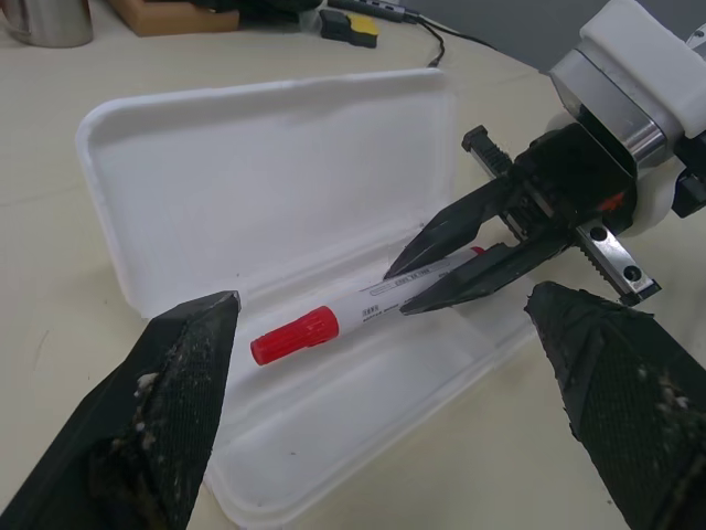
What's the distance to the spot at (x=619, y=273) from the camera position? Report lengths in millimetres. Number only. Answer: 164
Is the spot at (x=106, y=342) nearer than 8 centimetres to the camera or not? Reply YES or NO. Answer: NO.
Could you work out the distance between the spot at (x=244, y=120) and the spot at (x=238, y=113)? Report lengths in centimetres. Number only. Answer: 0.5
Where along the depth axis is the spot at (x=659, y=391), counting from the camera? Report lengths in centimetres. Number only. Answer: 6.2
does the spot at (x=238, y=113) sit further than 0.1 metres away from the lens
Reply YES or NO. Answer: YES.
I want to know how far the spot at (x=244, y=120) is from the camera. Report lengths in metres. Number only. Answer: 0.175
